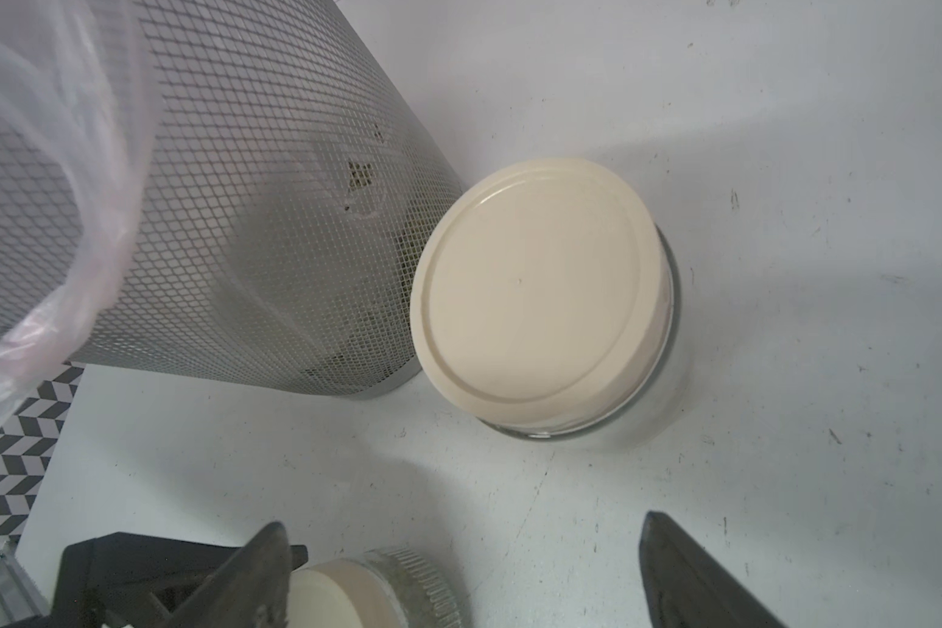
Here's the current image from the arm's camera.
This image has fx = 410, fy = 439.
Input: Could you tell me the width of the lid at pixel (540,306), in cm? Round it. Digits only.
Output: 8
